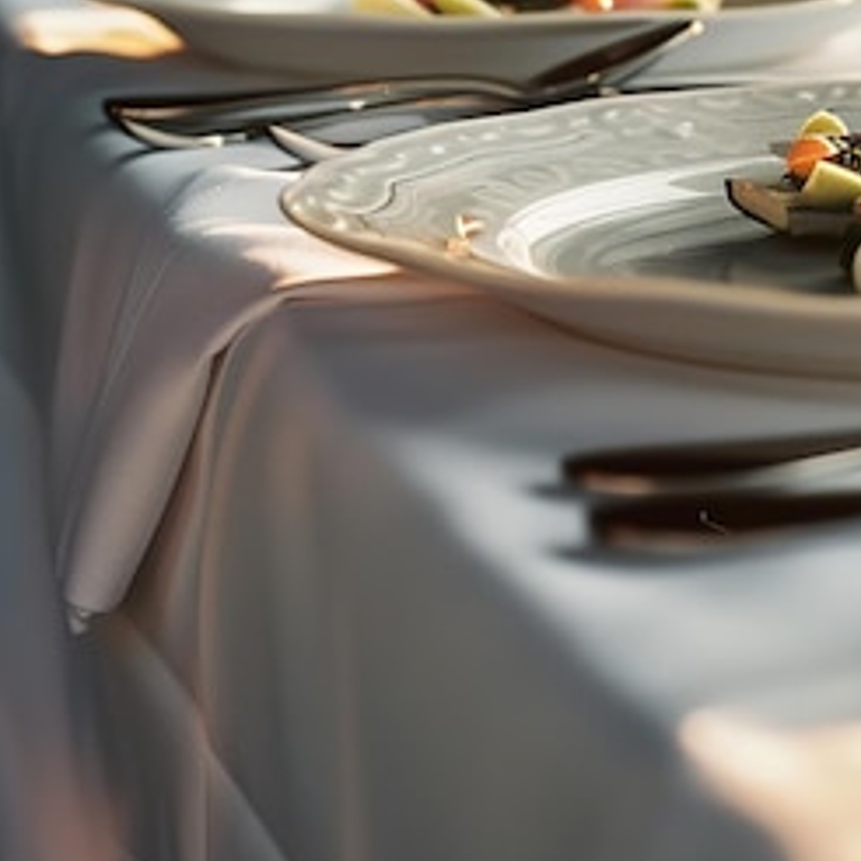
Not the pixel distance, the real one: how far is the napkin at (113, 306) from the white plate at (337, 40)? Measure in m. 0.15
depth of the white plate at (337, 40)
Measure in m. 1.47
